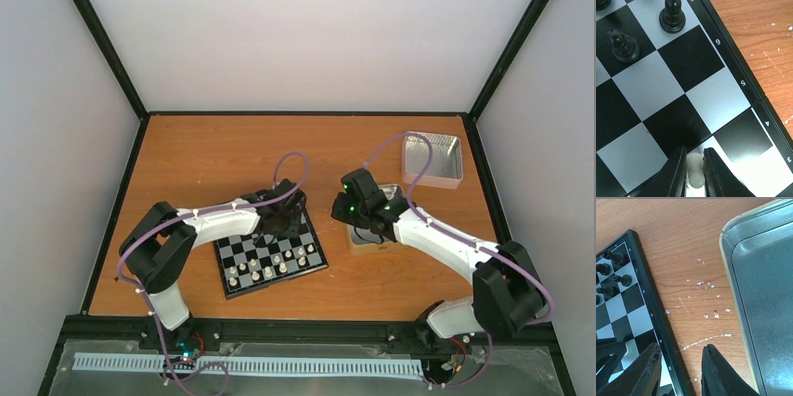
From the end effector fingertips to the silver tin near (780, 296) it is 0.121 metres.
